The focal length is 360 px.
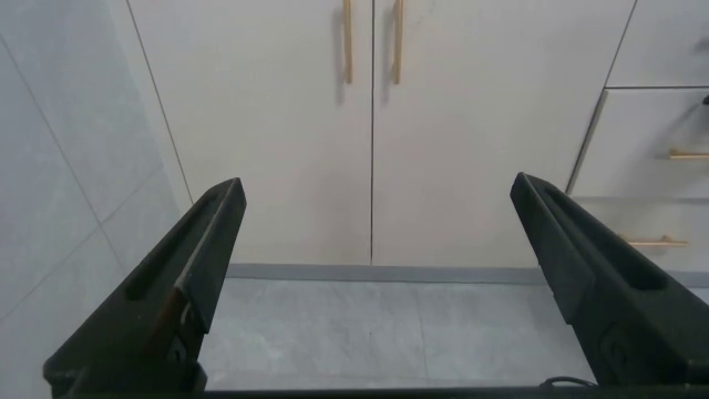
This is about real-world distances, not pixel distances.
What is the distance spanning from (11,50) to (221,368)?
702 mm

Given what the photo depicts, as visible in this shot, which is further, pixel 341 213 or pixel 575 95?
pixel 341 213

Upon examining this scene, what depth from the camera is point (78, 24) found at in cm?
52.5

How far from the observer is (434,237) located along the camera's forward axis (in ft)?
2.754

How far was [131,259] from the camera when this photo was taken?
653mm

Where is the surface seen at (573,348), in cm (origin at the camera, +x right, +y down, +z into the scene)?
(51.6, 34.2, 83.3)

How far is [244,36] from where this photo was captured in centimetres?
59.9

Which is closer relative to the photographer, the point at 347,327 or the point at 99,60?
the point at 99,60

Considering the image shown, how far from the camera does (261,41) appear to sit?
604 mm

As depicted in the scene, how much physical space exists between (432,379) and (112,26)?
92.3 centimetres

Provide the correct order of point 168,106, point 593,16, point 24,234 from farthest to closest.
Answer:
point 168,106
point 593,16
point 24,234

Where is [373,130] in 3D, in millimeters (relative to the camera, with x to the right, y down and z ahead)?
(37, -141, 688)

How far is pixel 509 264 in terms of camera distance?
0.881m

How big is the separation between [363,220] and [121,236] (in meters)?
0.476

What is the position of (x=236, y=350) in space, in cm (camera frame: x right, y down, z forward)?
(-28.5, 35.6, 85.9)

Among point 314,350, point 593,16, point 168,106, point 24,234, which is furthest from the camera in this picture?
point 314,350

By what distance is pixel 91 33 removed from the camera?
55.0 centimetres

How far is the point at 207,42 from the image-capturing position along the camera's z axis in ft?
1.998

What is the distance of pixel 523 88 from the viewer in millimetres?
626

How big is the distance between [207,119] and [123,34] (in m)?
0.190

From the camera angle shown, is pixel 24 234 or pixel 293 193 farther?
pixel 293 193

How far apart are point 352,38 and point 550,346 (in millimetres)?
813

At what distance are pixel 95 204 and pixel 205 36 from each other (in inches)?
13.04
